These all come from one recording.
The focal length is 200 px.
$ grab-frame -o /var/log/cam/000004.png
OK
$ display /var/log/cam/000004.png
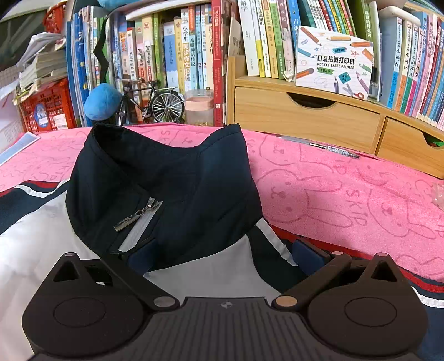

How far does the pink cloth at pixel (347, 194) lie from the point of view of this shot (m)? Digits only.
0.203

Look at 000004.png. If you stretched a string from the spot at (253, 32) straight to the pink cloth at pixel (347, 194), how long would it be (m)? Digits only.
0.299

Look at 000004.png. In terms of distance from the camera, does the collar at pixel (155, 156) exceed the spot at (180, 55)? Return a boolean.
False

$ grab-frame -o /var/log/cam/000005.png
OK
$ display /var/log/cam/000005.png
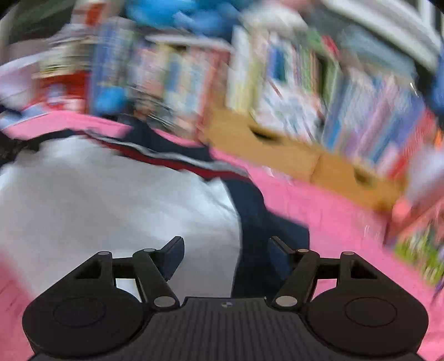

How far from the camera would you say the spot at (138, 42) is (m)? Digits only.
0.387

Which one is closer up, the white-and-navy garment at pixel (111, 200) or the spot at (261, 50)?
white-and-navy garment at pixel (111, 200)

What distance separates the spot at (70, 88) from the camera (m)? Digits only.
0.434

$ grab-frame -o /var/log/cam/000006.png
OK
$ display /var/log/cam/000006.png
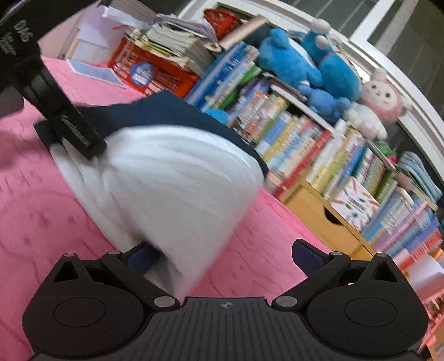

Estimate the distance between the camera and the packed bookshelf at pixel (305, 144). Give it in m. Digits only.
0.494

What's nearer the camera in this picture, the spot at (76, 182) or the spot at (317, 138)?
spot at (76, 182)

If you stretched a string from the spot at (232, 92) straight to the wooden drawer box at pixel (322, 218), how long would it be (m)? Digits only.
0.390

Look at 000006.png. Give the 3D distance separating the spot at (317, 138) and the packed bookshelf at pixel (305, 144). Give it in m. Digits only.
0.036

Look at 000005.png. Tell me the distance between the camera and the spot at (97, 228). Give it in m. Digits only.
0.185

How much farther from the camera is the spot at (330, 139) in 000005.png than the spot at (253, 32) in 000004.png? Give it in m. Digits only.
0.125

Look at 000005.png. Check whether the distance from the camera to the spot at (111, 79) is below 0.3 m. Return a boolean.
False

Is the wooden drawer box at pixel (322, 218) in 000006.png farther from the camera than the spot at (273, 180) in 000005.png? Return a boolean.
True

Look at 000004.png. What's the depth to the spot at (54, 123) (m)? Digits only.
0.390

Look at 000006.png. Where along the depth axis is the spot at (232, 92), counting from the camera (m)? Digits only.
0.491

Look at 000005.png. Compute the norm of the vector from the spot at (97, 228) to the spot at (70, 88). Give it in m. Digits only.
0.542

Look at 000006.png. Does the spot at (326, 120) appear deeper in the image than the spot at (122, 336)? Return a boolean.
True

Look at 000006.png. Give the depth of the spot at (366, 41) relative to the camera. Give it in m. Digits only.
0.447

